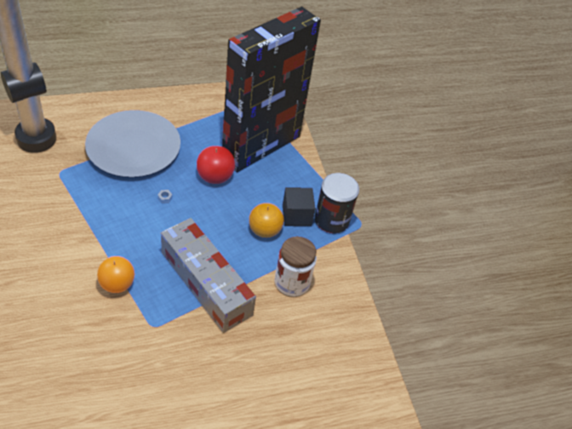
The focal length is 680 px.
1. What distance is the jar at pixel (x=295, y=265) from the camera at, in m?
1.22 m
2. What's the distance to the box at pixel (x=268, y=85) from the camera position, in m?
1.35 m
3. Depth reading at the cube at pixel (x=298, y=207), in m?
1.36 m
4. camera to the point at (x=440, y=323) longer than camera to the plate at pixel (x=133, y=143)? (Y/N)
Y
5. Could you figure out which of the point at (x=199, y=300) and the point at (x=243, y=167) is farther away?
the point at (x=243, y=167)
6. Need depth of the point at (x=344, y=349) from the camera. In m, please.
1.23 m
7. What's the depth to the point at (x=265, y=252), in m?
1.35 m
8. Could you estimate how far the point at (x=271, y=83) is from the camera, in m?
1.35 m
